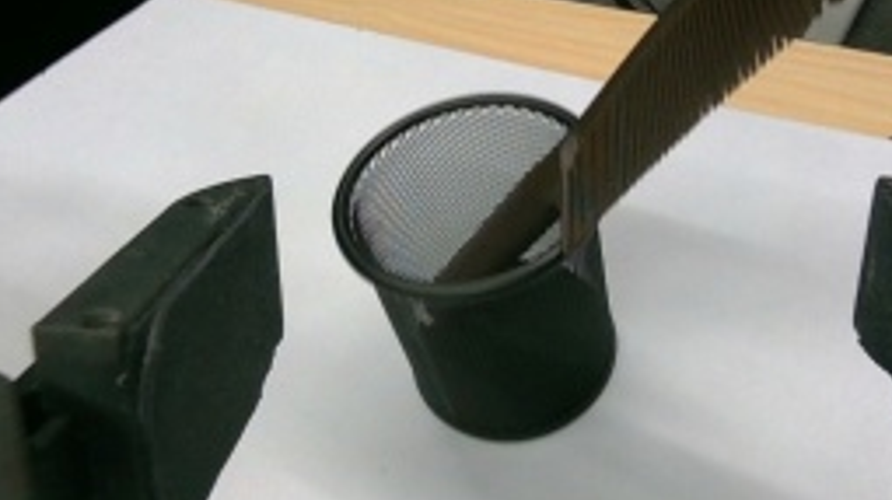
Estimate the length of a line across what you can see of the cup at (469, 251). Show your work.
Actual span ≈ 12.5 cm
Opposite edges: (438, 107), (511, 438)
Apparent span = √((511 − 438)² + (438 − 107)²) = 339 px
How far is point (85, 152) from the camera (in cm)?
45.8
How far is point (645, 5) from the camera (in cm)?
162.7
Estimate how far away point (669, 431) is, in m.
0.277
